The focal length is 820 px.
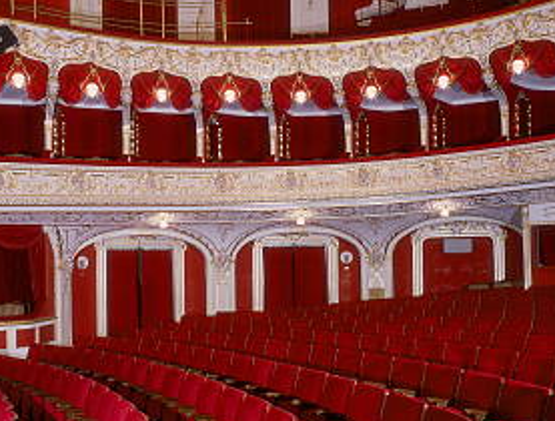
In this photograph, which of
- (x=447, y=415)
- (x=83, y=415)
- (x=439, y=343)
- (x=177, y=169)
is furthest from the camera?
(x=177, y=169)

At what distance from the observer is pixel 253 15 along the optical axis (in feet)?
47.0

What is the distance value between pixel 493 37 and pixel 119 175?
220 inches

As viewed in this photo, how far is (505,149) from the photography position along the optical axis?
11.3 meters

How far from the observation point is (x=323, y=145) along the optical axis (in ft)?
45.8

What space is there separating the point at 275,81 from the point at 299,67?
438 mm

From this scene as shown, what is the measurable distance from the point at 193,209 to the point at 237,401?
313 inches

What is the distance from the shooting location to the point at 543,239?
12310 millimetres

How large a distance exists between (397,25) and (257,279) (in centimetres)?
471

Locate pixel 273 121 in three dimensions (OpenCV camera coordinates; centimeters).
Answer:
(-7, -148, 1349)

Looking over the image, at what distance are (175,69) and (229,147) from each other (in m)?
1.97

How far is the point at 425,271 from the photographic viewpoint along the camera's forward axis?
13700 millimetres

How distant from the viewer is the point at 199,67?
12421 mm

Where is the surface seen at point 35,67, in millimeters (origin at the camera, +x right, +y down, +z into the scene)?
(-3232, -1910, 10728)

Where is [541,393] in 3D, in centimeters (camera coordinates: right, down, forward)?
(116, 80, 374)

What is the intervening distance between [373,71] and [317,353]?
7.14 m

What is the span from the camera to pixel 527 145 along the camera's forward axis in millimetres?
11053

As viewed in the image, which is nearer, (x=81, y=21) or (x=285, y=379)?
(x=285, y=379)

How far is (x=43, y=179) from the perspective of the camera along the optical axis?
1072 centimetres

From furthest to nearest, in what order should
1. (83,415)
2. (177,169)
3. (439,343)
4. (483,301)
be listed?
1. (177,169)
2. (483,301)
3. (439,343)
4. (83,415)

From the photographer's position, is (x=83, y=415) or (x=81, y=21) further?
(x=81, y=21)

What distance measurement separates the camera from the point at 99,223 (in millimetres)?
11916

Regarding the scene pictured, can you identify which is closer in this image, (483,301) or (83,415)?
(83,415)
